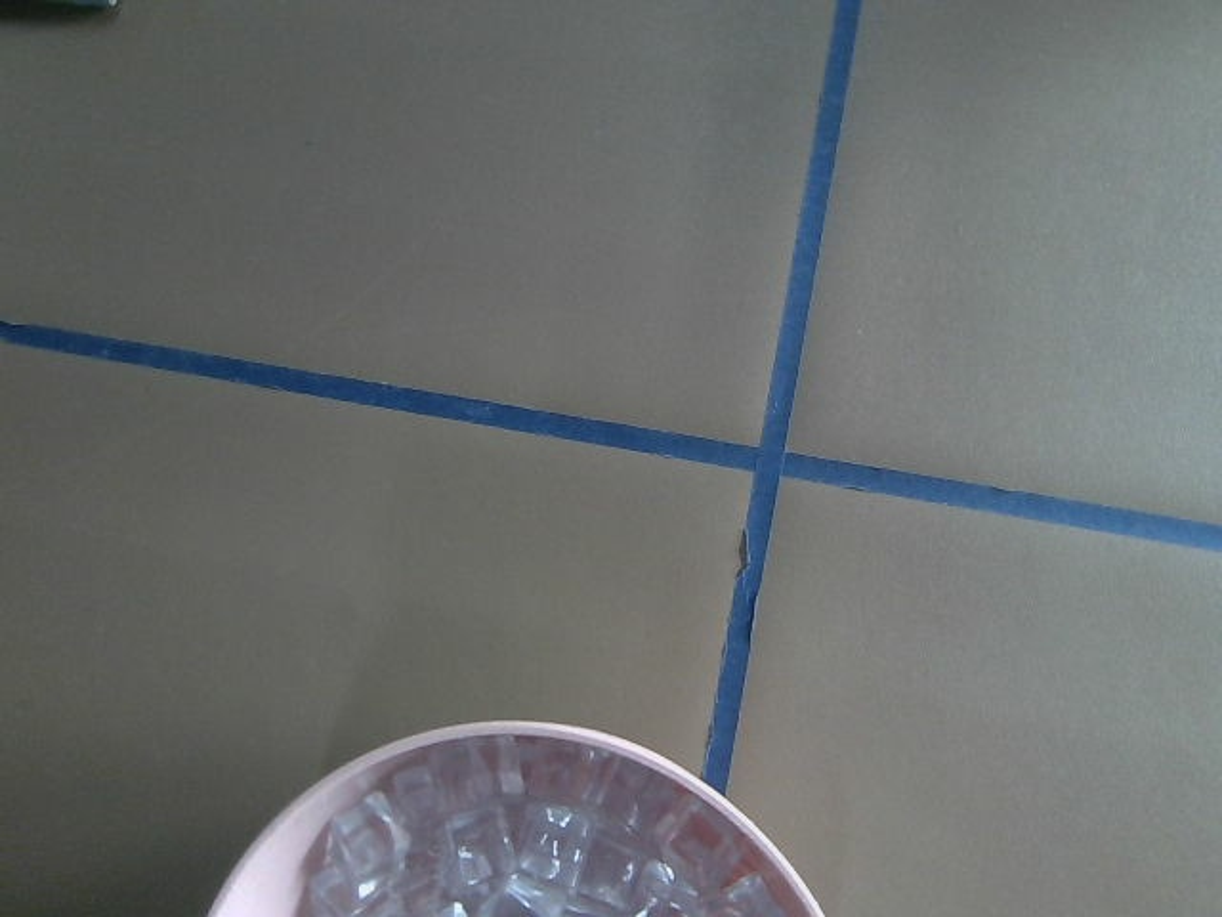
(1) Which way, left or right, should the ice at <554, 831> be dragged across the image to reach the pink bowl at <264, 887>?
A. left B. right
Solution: A. left
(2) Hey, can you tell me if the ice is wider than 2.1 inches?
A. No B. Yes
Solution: A. No
